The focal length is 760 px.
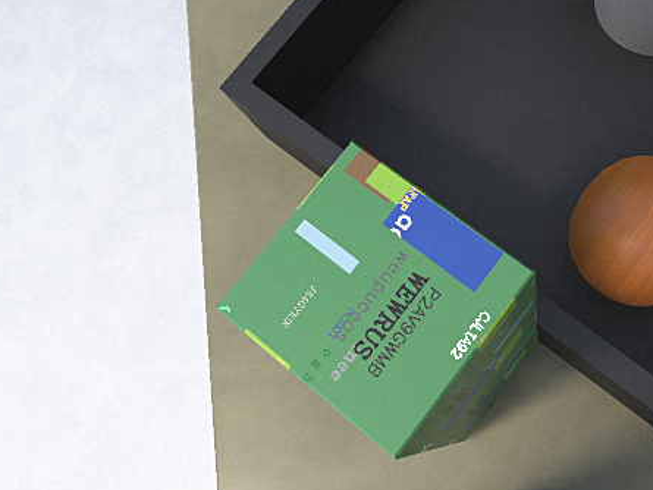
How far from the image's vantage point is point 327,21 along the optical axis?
17.13 inches

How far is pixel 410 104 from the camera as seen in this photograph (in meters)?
0.467

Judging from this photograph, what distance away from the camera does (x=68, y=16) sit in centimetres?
134.3

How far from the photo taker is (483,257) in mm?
221

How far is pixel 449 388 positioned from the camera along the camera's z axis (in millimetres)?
218

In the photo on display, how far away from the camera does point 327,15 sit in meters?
0.431

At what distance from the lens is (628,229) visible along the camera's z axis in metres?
0.340

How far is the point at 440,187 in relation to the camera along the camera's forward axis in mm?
449
